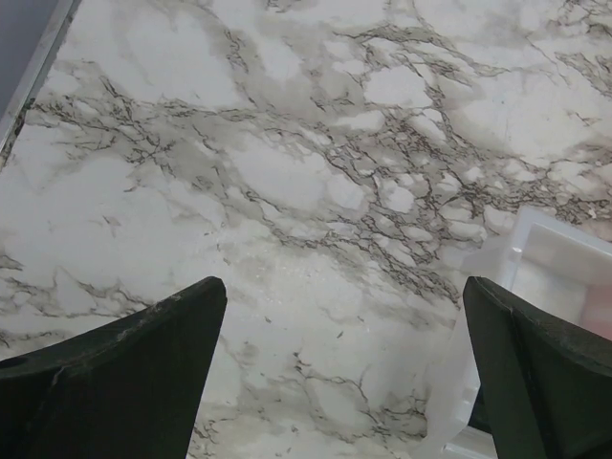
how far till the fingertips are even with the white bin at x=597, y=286 3.7 inches
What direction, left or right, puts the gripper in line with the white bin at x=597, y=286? right
